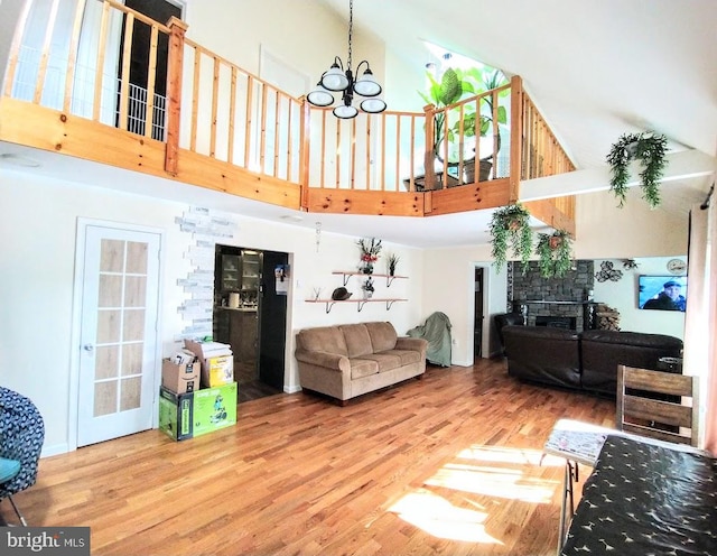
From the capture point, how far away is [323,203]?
3.64m

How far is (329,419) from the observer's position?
373 centimetres

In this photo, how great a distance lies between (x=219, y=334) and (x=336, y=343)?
2694 mm

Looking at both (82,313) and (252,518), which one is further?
(82,313)

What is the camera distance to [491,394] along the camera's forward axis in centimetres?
481

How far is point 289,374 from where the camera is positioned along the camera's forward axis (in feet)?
15.0

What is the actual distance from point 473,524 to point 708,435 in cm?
141

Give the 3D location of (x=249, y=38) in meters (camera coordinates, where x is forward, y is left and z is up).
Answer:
(4.45, 1.39, 3.05)

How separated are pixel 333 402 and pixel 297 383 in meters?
0.65

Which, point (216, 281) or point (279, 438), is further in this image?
point (216, 281)

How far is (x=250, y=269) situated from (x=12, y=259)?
3.89 m

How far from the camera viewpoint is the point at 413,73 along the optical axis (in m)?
6.98

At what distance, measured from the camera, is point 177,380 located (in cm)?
321

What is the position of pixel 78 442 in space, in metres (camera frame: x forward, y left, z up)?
(2.95, 2.36, -1.38)

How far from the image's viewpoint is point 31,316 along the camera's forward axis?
2736mm

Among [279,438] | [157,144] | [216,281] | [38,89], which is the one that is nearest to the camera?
[38,89]

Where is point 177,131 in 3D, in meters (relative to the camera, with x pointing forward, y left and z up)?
(2.68, 1.39, 1.12)

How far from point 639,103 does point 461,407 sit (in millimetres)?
3390

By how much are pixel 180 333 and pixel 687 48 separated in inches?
162

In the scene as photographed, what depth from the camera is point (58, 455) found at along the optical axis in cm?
280

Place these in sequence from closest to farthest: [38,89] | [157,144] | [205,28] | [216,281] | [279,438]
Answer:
[38,89] < [157,144] < [279,438] < [205,28] < [216,281]

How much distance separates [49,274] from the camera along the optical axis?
9.23 ft
